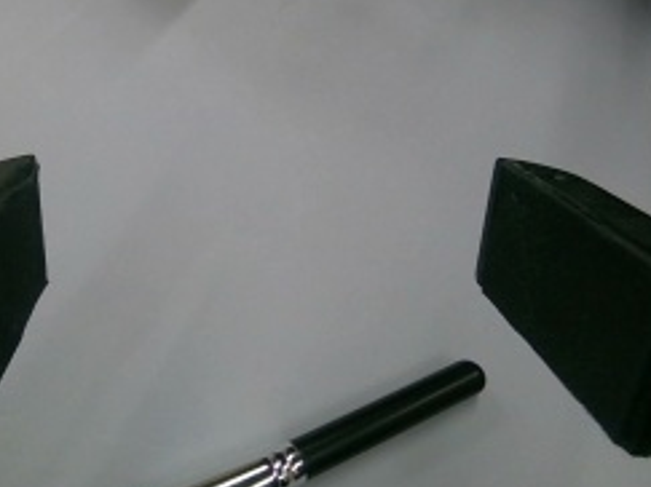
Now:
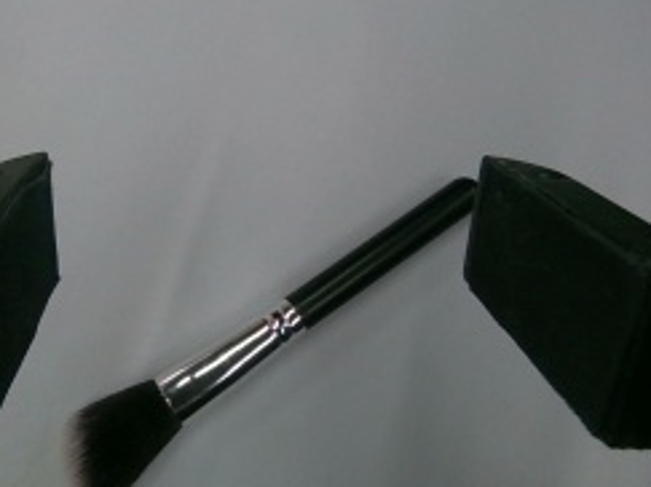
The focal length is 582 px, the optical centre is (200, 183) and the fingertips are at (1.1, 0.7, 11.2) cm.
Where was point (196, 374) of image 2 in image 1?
out of view
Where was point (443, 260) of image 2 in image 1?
[454, 437]
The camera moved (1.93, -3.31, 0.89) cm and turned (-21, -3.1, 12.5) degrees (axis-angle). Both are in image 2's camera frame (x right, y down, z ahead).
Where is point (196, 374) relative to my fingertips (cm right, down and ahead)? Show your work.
In image 1: out of view, so can't triangulate
Estimated depth ≈ 17.3 cm
Right of the camera = (x - centre x) * depth / focal length = (196 - 200) * 17.3 / 582 = -0.1 cm
Down from the camera = (y - centre y) * depth / focal length = (374 - 183) * 17.3 / 582 = 5.7 cm
Offset = (right, down, depth) - fingertips = (-0.1, 5.7, 17.3) - (1.1, 0.7, 11.2) = (-1.2, 5.0, 6.1) cm
Is that point where the fingertips would close? no
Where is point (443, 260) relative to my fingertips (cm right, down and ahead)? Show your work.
In image 1: (454, 437)
Lens distortion: small
Without the rotation = (454, 437) rotated by (21, 3.1, -12.5) degrees = (498, 154)
Parallax in y = 154 - 260 = -106 px
Pixels from centre = 154 - 183 = -29 px
Depth = (focal length * move down - pixels from centre * move ahead) / parallax = (582 * (-3.31) - (-29) * 0.89) / (-106) = (-1926.42 - (-25.81)) / (-106) = -1900.61 / (-106) = 17.9 cm
Right of the camera = (x - centre x) * depth / focal length = (443 - 200) * 17.9 / 582 = 7.5 cm
Down from the camera = (y - centre y) * depth / focal length = (260 - 183) * 17.9 / 582 = 2.4 cm
Offset = (right, down, depth) - fingertips = (7.5, 2.4, 17.9) - (1.1, 0.7, 11.2) = (6.4, 1.7, 6.7) cm
Is that point where the fingertips would close? no
